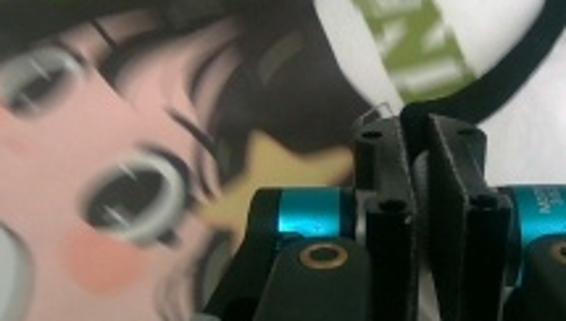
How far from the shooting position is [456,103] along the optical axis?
0.495ft

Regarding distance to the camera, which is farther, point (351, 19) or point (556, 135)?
point (351, 19)

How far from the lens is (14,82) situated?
0.164m

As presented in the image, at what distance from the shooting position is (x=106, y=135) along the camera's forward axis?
0.498 ft

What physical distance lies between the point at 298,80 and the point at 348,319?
0.104 meters

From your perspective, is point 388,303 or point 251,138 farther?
point 251,138

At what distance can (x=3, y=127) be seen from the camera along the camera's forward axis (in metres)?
0.155

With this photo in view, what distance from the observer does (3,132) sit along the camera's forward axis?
154 millimetres

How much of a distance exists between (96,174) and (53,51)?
0.152 ft

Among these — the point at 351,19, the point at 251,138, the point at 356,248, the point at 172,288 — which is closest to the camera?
the point at 356,248

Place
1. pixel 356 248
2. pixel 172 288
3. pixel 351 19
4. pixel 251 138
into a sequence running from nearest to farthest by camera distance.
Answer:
1. pixel 356 248
2. pixel 172 288
3. pixel 251 138
4. pixel 351 19

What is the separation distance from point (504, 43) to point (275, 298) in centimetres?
12.9

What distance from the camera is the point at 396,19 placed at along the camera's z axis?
169 millimetres

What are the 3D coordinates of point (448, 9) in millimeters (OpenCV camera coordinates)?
(51, -47, 172)

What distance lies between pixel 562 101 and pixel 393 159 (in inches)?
3.31

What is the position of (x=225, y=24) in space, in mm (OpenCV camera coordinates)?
(-16, -40, 171)

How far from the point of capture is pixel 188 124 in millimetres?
152

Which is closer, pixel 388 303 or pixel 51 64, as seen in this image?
pixel 388 303

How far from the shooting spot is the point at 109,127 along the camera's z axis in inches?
6.03

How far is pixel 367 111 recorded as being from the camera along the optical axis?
5.95 inches

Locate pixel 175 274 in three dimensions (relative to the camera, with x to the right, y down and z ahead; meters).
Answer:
(-0.023, 0.025, 0.128)

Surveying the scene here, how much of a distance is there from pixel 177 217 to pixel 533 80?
10.3 cm
